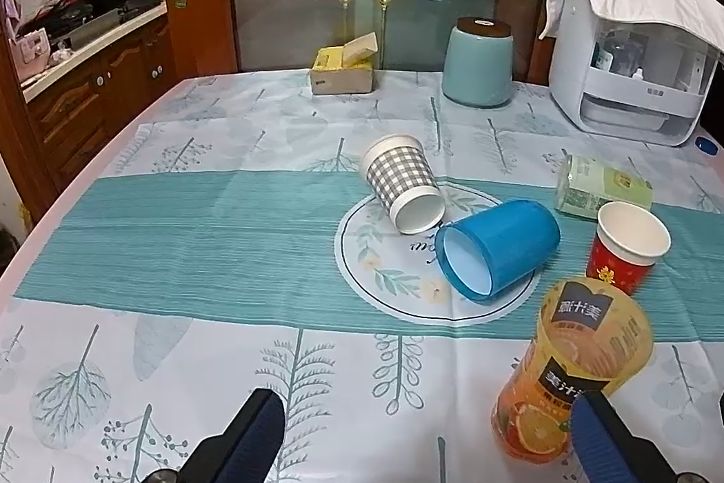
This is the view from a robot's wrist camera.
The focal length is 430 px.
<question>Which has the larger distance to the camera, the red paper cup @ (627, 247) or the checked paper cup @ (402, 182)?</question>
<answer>The checked paper cup.</answer>
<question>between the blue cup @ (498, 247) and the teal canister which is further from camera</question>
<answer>The teal canister.</answer>
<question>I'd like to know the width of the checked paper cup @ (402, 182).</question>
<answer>59 mm.</answer>
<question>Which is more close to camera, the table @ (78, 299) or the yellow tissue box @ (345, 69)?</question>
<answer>The table.</answer>
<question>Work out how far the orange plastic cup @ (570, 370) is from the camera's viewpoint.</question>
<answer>187 mm.</answer>
